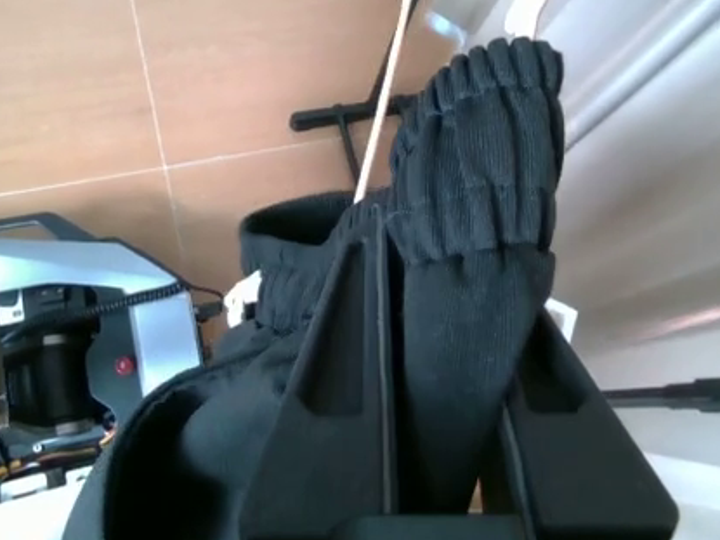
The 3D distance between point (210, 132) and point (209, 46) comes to 22 centimeters.
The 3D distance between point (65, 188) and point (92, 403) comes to 50 centimeters.
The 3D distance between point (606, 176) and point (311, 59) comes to 75 centimeters.
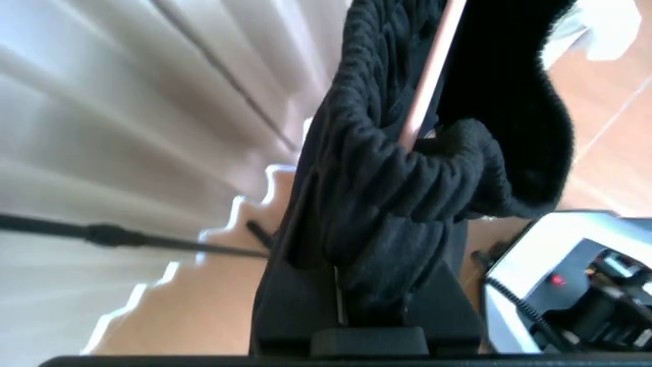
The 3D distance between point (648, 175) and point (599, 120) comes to 22 centimeters.
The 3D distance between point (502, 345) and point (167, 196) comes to 104 centimeters.
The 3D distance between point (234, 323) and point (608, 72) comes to 162 centimeters.
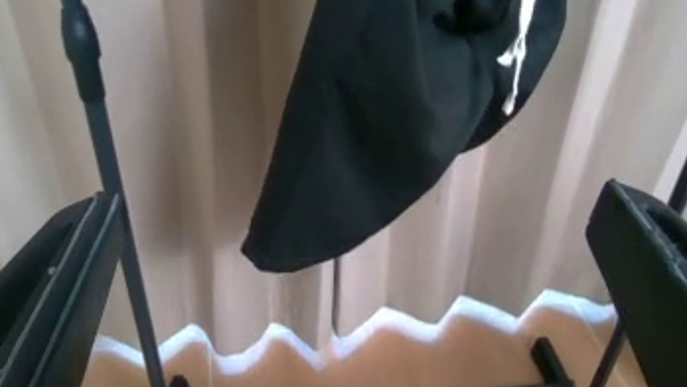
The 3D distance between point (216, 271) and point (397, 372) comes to 44 centimeters.
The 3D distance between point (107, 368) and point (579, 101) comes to 106 centimeters.
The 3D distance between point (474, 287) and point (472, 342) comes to 15 centimeters.
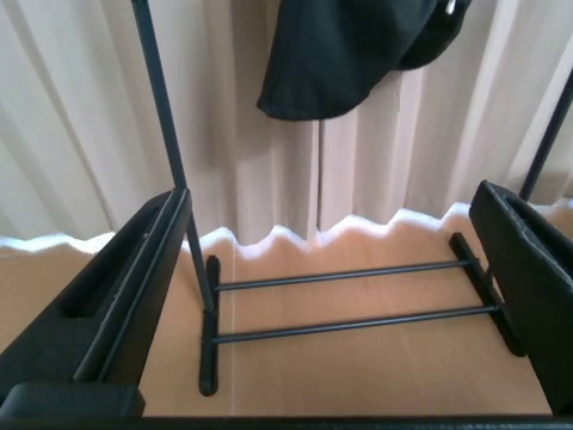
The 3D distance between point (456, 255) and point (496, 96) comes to 48 centimeters.
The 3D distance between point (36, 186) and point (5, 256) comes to 30 centimeters.
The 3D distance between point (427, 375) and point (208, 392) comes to 51 centimeters.
